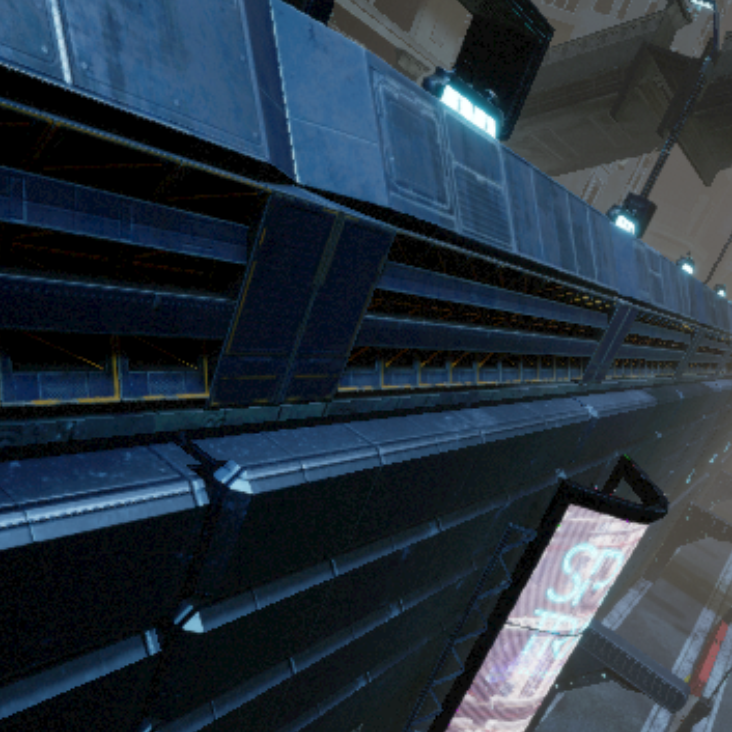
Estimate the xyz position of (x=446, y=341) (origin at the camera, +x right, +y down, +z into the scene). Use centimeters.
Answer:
(66, -17, 527)

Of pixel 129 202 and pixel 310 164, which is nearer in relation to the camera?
pixel 129 202

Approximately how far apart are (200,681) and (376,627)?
217 cm

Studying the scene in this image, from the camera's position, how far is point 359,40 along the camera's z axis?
29.5m

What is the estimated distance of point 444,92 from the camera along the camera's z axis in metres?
6.55

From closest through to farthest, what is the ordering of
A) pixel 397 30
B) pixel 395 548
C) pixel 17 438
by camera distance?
pixel 17 438 → pixel 395 548 → pixel 397 30

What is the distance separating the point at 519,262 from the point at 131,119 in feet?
12.1

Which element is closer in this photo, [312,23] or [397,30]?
[312,23]

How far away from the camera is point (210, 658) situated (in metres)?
3.96

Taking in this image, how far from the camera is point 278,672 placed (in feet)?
16.0

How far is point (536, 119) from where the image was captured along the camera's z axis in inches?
708

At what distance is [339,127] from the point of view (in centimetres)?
409

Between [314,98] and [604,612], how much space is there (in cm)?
2895

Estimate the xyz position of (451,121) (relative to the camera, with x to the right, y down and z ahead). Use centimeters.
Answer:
(65, -172, 504)

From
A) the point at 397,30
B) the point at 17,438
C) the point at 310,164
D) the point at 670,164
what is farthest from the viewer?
the point at 670,164

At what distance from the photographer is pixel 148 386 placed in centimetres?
335

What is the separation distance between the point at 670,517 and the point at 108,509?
2875 cm

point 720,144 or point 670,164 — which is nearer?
point 720,144

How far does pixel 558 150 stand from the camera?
2021 cm

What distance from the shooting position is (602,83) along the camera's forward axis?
16820 millimetres

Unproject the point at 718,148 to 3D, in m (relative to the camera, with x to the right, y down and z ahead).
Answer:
(9.56, -5.83, 17.64)

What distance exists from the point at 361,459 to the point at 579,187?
37621 millimetres

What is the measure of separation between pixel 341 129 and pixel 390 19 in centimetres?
2931
